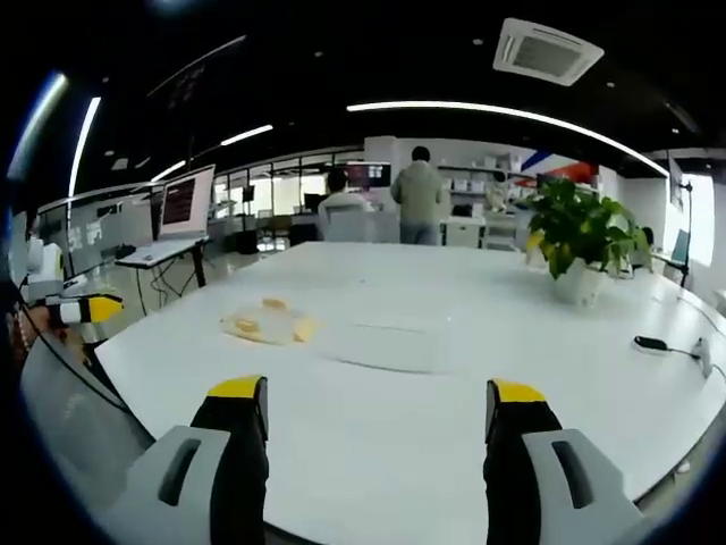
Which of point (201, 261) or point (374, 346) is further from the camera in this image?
point (201, 261)

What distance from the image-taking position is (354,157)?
5.626 m

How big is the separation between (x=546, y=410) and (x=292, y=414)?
259 mm

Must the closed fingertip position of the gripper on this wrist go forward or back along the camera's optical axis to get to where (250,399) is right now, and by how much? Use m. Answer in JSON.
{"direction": "back", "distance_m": 0.049}

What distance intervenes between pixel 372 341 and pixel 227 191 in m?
6.301

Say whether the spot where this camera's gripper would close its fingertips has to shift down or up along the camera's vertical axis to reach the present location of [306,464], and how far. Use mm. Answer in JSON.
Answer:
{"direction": "down", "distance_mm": 125}

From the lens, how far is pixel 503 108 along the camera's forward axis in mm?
3040

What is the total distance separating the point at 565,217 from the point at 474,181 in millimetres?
5488

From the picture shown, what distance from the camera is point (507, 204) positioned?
4281mm

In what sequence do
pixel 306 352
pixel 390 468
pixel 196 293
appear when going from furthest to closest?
1. pixel 196 293
2. pixel 306 352
3. pixel 390 468

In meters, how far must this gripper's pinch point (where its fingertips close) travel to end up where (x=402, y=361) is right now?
0.224

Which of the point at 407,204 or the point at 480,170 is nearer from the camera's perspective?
the point at 407,204

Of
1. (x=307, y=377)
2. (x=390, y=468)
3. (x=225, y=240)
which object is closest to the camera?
(x=390, y=468)

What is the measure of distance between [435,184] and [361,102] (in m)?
2.705

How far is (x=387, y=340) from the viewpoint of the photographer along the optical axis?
15.58 inches

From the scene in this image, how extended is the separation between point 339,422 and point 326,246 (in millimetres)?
1031

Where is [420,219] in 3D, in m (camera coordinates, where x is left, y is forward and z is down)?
(-0.533, 2.543, -0.624)

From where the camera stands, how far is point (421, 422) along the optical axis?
22.7cm

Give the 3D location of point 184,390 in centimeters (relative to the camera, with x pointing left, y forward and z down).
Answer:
(26.9, 23.8, 16.3)

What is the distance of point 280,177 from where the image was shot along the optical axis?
215.97 inches

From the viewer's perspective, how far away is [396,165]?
539.1 cm

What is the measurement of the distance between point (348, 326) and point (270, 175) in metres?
6.019

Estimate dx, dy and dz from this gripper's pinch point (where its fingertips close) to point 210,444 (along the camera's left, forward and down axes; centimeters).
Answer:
(6.2, -7.9, -0.3)

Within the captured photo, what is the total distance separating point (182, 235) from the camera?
0.658 meters

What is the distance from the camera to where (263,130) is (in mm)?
4432

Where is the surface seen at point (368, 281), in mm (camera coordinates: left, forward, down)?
(10, 681, 12)

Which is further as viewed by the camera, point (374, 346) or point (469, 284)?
point (469, 284)
